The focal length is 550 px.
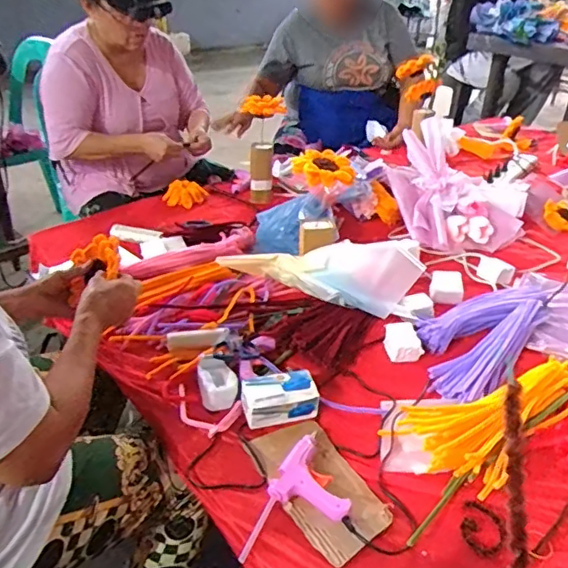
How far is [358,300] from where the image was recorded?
3.179 feet

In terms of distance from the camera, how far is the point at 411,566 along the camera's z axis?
0.65m

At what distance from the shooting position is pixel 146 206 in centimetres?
148.6

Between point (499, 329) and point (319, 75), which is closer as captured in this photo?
point (499, 329)

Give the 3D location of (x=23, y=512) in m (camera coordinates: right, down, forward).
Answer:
(-0.321, 0.282, 0.680)

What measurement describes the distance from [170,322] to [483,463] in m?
0.57

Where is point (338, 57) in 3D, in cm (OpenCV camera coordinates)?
(19.4, -79.7, 194.2)

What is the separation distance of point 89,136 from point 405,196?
33.66 inches

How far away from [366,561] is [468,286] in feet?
2.17

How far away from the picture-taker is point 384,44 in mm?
2000

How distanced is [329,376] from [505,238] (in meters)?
0.62

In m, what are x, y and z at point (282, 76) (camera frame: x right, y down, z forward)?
(-0.007, -0.758, 2.017)

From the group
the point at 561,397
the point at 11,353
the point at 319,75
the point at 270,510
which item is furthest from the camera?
the point at 319,75

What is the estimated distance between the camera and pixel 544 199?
1434mm

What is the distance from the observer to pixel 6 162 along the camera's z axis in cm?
229.1

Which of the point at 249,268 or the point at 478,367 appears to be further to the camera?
the point at 249,268

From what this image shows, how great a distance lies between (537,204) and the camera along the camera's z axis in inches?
55.97

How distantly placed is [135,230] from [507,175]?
3.497ft

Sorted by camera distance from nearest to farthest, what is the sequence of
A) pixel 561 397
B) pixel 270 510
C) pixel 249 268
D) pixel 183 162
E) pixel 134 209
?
pixel 270 510 < pixel 561 397 < pixel 249 268 < pixel 134 209 < pixel 183 162

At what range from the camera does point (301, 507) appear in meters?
0.72

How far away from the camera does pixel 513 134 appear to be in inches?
78.39

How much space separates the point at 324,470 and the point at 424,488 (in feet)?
0.44

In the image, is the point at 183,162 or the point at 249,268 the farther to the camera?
the point at 183,162
